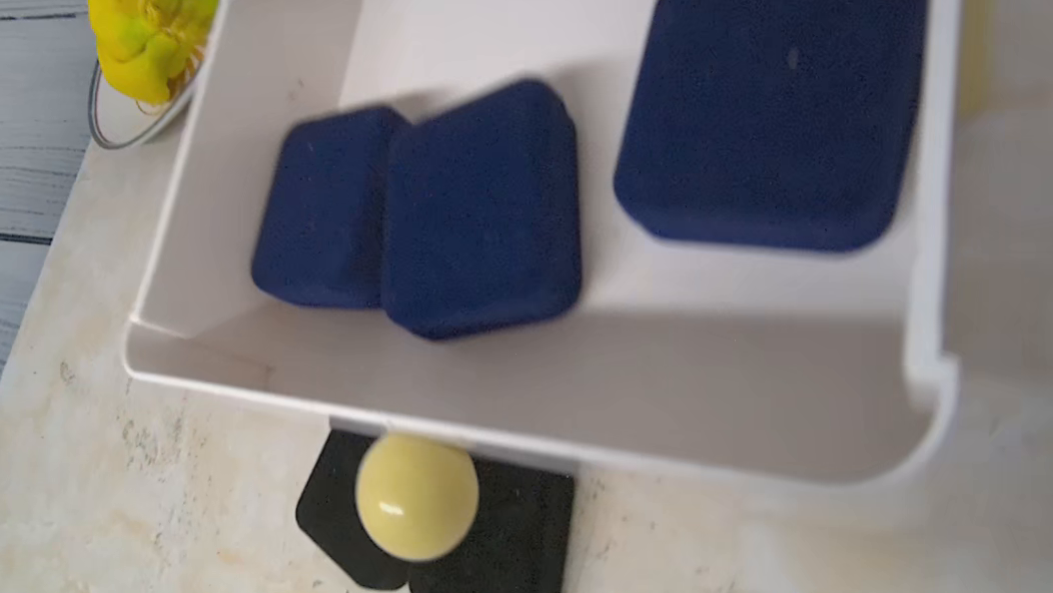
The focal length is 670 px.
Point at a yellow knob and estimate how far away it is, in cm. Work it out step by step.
Location: (415, 496)
Endpoints: (356, 484), (475, 514)
Size in pixels = √((475 − 356)² + (514 − 484)²) = 123 px
Actual size ≈ 2.9 cm
Depth = focal length × actual size / size in pixels = 670 × 2.9 / 123 = 15.8 cm
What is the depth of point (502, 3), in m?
0.204
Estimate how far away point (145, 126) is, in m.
0.541
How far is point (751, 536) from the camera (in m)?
0.205
